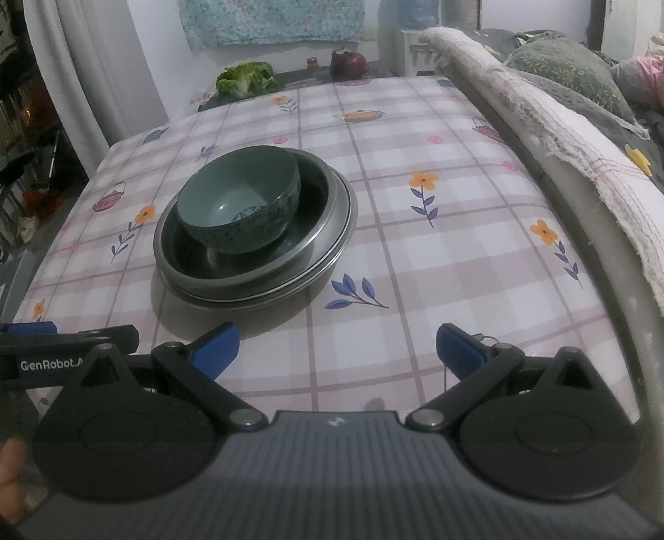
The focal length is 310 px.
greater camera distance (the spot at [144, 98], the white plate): White plate not visible
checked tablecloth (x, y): [435, 257]
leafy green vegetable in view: Yes
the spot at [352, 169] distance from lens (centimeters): 36.7
